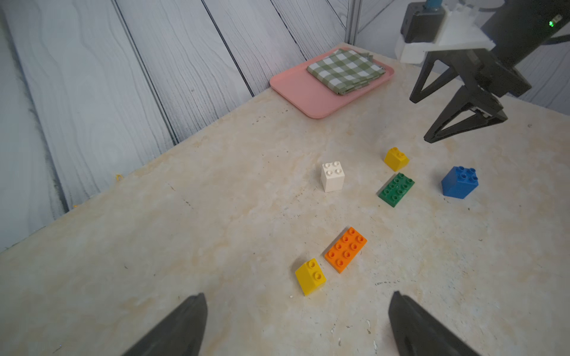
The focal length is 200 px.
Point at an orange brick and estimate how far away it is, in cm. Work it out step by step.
Location: (351, 242)
Edges: (332, 265), (359, 233)
Size in the image = √((359 − 332)² + (265 − 233)²) = 42 px
True size ≈ 6.2 cm
Depth = focal length × true size ÷ size in the image = 200 × 6.2 ÷ 42 = 29.5 cm
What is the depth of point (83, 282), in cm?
29.2
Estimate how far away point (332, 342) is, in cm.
24.2
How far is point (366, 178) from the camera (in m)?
0.37
